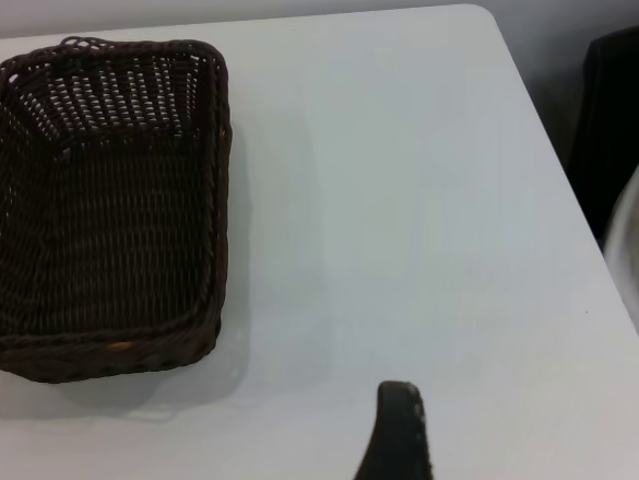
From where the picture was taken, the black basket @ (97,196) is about 603 mm away.
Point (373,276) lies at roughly 555 mm from the camera.
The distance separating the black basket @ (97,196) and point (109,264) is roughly 76 mm.
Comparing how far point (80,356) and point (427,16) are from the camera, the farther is point (427,16).
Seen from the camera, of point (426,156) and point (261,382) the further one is point (426,156).
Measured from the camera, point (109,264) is 562 mm away.
